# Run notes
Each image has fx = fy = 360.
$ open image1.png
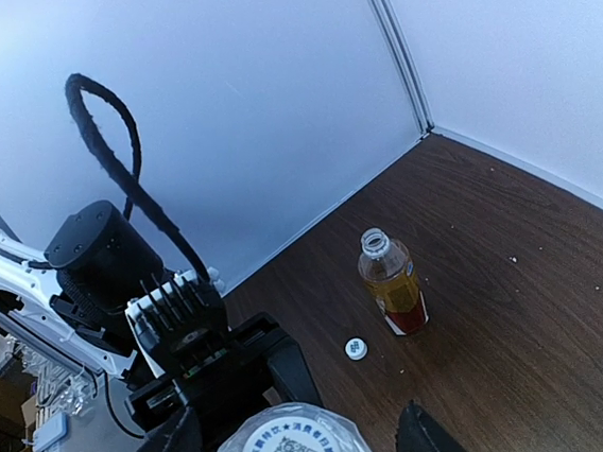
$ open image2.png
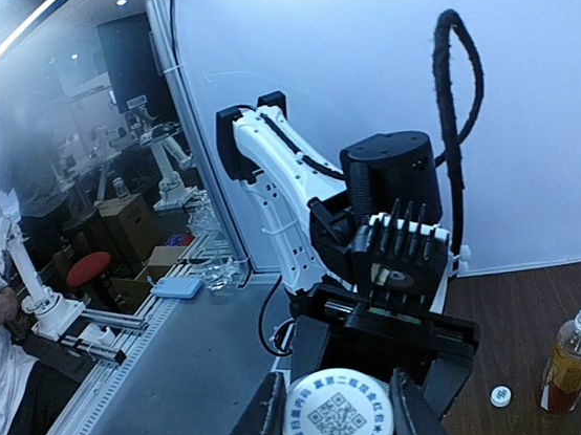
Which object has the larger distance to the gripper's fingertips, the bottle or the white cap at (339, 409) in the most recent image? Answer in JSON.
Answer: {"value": "bottle"}
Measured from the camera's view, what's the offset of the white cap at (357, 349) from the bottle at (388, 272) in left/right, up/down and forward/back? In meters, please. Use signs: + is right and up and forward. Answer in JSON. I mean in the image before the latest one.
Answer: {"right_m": -0.015, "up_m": -0.124, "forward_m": 0.102}
